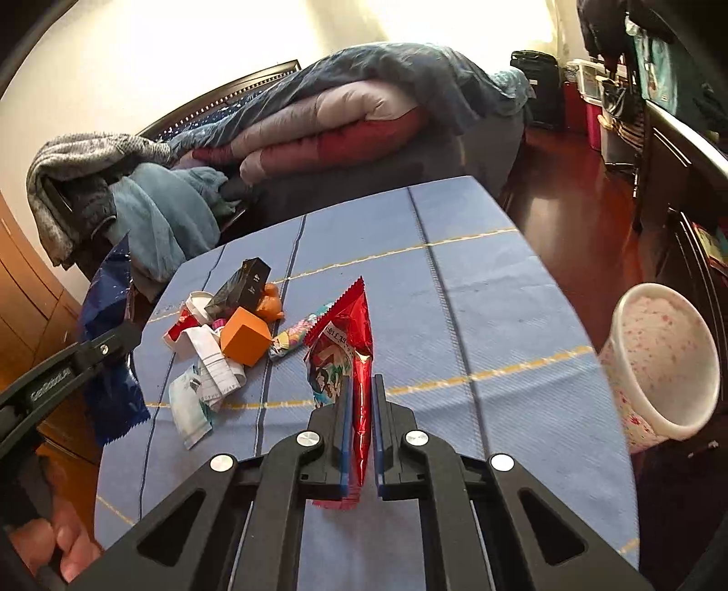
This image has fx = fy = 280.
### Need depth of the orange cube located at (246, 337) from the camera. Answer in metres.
~0.228 metres

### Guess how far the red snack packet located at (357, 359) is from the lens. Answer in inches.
~4.5 inches

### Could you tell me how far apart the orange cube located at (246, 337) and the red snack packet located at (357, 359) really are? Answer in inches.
~5.9 inches

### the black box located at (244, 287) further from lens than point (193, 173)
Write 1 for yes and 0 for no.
0

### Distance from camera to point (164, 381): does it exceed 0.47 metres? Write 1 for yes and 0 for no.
0

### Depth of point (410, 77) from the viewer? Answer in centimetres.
~32.3 centimetres

